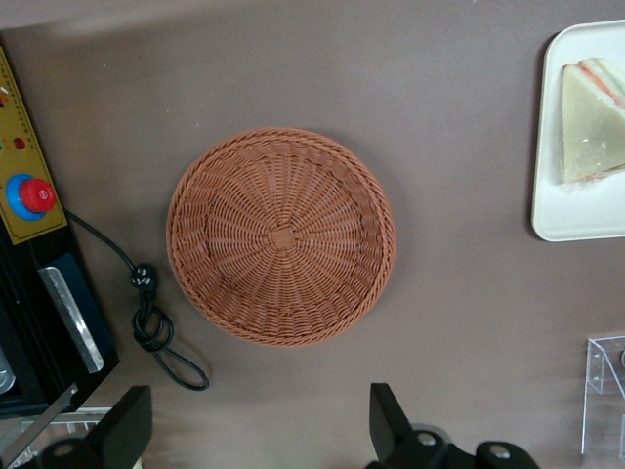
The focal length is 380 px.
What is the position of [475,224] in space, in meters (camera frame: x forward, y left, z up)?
(0.524, -0.222, 0.021)

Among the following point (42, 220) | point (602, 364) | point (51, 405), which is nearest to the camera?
point (51, 405)

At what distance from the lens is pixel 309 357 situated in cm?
59.4

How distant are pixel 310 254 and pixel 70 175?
35.3 cm

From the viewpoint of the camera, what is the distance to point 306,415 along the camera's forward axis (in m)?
0.63

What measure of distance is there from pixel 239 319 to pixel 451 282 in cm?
30.9

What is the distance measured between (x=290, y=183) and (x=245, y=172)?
0.201 feet

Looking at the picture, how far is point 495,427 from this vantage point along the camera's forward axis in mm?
619

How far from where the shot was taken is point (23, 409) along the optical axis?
1.490 ft

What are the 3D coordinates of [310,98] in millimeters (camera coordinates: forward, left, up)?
(485, 7, 181)

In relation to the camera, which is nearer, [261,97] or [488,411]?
[261,97]

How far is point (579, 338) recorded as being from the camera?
1.862 ft

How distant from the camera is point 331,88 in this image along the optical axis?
481mm

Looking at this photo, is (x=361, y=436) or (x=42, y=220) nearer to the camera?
(x=42, y=220)

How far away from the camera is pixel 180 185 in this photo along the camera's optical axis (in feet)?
1.54

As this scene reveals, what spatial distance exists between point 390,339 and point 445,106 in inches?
13.47

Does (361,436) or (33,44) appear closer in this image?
(33,44)

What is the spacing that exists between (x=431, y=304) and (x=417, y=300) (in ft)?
0.07

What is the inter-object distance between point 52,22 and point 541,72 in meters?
0.61

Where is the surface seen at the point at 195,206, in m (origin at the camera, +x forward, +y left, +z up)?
(0.500, 0.158, 0.043)

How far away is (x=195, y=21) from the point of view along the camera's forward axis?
18.36 inches

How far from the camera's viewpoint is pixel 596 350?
57.2cm

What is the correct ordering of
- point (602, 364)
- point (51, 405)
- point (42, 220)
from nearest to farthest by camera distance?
point (51, 405) < point (42, 220) < point (602, 364)
